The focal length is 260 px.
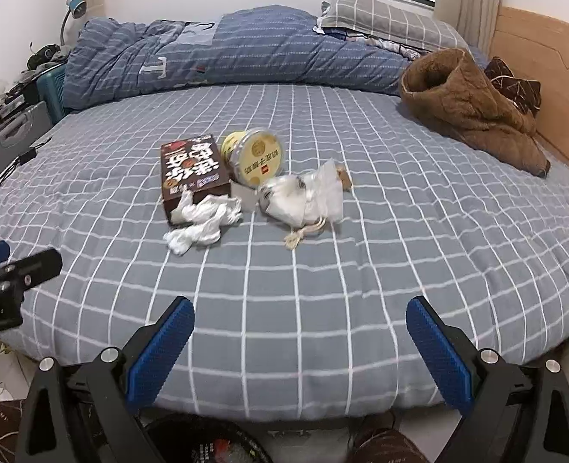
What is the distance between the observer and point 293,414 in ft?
0.678

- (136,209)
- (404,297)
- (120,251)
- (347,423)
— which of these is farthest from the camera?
(347,423)

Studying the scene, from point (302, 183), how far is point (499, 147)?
555mm

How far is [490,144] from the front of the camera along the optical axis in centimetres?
48.8

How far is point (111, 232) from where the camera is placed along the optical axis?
31.4cm

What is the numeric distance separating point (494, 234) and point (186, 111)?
0.771 meters

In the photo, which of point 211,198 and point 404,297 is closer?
point 404,297

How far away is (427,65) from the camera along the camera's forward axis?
21.20 inches

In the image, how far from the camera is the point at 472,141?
1.693 ft

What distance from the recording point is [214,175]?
325mm

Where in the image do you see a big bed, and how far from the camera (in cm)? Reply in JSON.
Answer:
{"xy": [296, 291], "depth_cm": 25.0}

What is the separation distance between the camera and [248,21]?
29.05 inches

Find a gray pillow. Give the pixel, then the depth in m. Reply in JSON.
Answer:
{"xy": [386, 16], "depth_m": 0.705}

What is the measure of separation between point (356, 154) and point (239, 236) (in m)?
0.278

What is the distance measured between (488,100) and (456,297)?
1.849ft

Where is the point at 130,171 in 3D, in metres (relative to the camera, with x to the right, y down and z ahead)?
(-0.286, -0.107, 0.419)

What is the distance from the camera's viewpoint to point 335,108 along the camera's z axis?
66.7 cm

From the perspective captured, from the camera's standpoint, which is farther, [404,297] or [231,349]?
[404,297]

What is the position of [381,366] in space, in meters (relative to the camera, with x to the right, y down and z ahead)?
(0.086, 0.124, 0.207)

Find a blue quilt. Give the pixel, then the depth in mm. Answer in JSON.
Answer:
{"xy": [227, 50], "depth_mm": 740}
